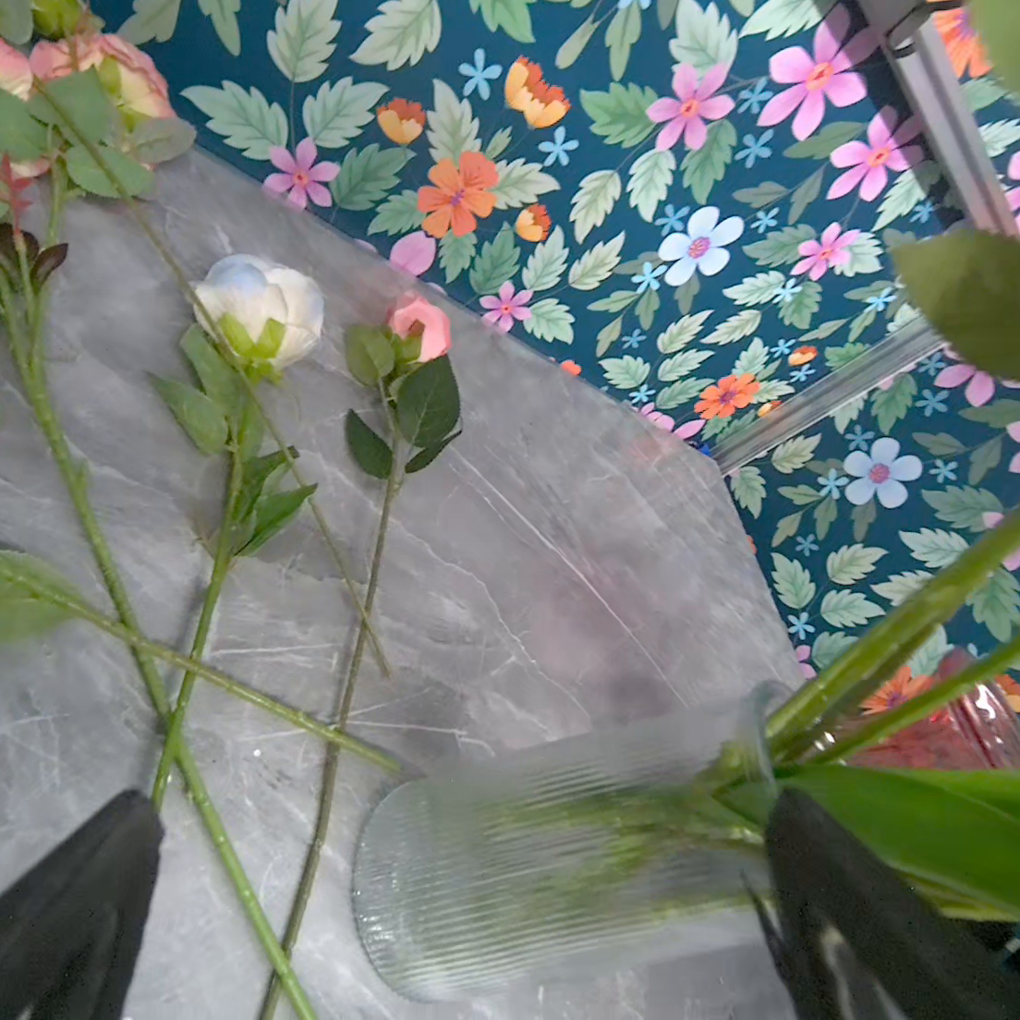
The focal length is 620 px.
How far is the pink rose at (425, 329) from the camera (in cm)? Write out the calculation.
Physical size ≈ 5.0 cm
Opposite edges: (399, 303), (447, 352)
Apparent size = sqrt((447 - 399)^2 + (352 - 303)^2) = 69 px
Distance = focal length * physical size / apparent size = 620 * 5.0 / 69 = 44.9 cm
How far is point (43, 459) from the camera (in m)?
0.28
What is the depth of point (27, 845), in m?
0.21
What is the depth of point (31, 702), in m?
0.24
